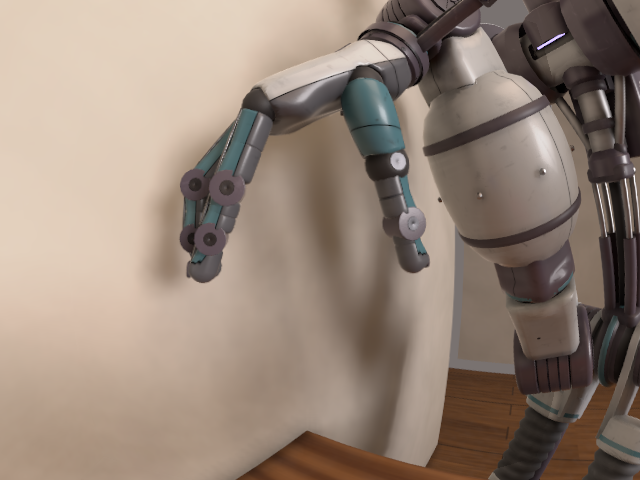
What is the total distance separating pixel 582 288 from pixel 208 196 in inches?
103.22

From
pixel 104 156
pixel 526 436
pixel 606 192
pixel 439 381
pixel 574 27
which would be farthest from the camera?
pixel 439 381

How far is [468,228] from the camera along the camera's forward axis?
10.55 inches

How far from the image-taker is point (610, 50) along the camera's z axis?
217 millimetres

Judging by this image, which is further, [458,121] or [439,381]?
[439,381]

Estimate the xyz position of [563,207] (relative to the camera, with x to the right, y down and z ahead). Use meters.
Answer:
(0.203, -0.027, 0.212)

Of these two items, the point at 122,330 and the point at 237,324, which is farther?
the point at 237,324

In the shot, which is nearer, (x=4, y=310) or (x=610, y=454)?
(x=4, y=310)

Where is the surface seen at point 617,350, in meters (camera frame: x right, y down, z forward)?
(0.445, 0.165, 0.311)

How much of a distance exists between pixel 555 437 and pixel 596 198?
41.5 centimetres

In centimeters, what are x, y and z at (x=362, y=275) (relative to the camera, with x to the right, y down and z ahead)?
(7.5, 6.3, 56.1)

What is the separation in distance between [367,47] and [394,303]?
584mm

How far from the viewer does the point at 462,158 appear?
0.769ft

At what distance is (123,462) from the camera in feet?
0.65

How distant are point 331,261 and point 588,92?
1.530 ft

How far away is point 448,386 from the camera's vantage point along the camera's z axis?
6.336ft

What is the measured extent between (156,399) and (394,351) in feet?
1.90

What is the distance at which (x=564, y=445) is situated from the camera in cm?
103.5

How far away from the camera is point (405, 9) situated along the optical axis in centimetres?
21.8

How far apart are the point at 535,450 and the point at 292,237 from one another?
559 mm

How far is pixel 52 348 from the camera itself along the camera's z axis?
0.17 m

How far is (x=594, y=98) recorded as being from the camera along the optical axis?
30.0 cm

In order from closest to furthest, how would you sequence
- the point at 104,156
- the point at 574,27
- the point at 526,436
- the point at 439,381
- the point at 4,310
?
the point at 4,310
the point at 104,156
the point at 574,27
the point at 526,436
the point at 439,381
